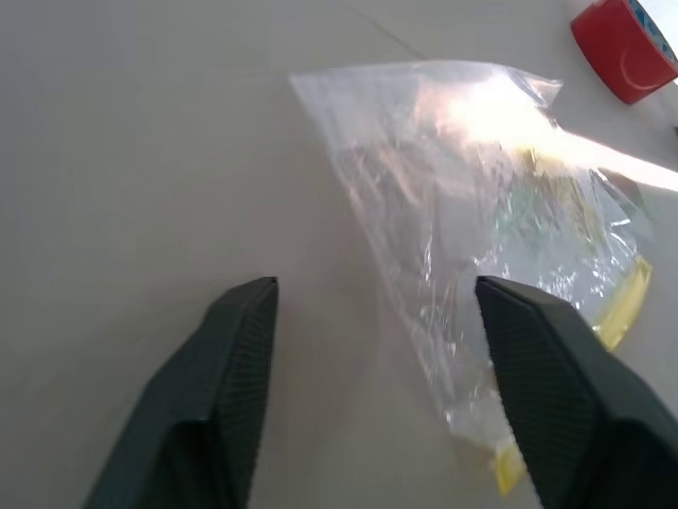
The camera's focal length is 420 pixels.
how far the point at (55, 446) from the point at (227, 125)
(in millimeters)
90 millimeters.

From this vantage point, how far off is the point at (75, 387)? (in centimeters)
7.9 centimeters.

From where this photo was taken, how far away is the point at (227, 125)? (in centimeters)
12.3 centimeters.

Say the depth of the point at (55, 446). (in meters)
0.075 meters.

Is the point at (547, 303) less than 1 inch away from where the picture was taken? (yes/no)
No.

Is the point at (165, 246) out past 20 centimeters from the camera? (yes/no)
No.

